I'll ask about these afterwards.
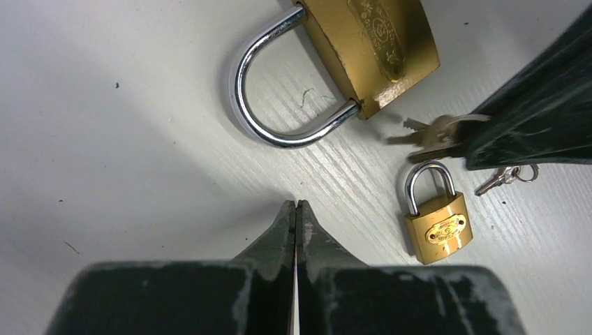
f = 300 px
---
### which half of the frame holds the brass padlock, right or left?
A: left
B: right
B

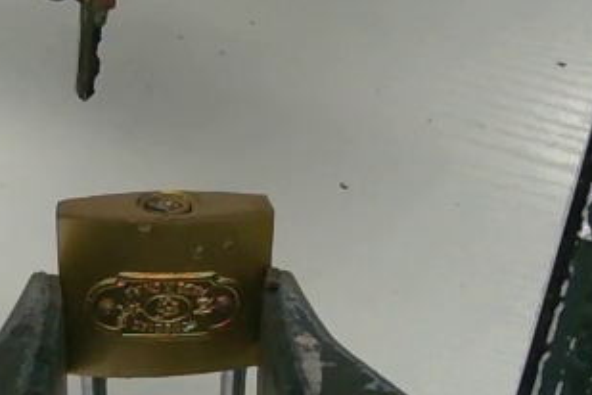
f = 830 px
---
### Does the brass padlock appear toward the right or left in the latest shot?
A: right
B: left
B

